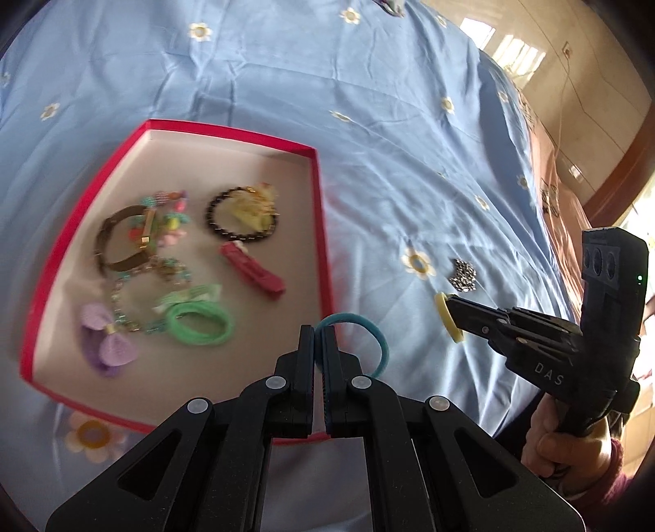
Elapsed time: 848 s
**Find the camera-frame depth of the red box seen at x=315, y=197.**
Approximately 23.5 cm

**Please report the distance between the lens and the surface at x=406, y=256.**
Approximately 25.8 cm

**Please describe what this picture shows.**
The picture shows a black gripper holding a blue ring near a shallow, red-rimmed white box of hair accessories and jewellery on a blue floral bedsheet, while a hand at the right operates a second black gripper holding a yellow object.

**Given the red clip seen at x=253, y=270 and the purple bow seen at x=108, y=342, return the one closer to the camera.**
The purple bow

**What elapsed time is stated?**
The stated elapsed time is 848 s.

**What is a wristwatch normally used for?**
A wristwatch is normally worn on the wrist to tell the time.

